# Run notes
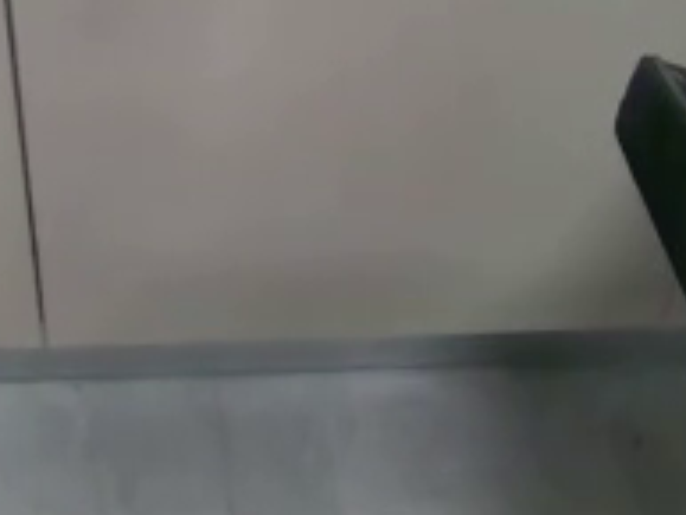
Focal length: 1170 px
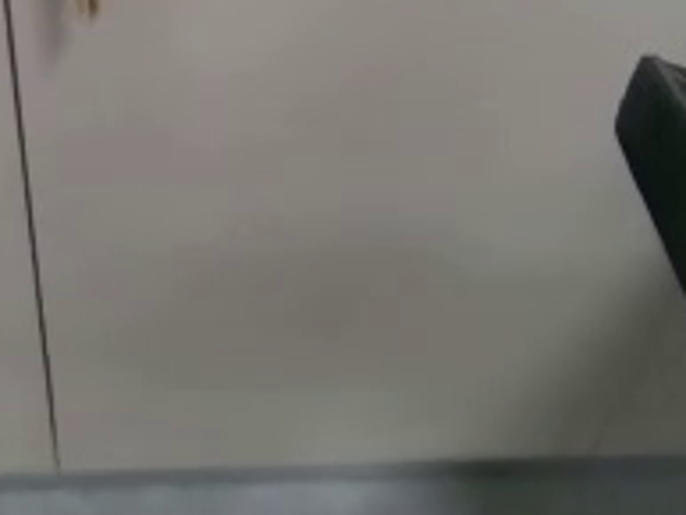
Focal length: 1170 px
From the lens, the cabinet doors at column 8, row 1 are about 54.1 centimeters away.
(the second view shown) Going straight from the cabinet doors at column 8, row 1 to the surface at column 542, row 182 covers 31.8 centimeters.
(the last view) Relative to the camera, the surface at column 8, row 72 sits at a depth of 57.3 centimeters.
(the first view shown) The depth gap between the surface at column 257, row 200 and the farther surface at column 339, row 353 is 19.4 centimeters.
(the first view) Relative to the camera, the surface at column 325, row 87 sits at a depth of 58.5 centimeters.
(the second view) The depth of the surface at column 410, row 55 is 60.4 centimeters.
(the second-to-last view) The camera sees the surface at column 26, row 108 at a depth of 55.4 centimeters.
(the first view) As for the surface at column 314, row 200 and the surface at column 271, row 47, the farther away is the surface at column 314, row 200.
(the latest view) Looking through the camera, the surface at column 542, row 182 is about 68.6 centimeters away.
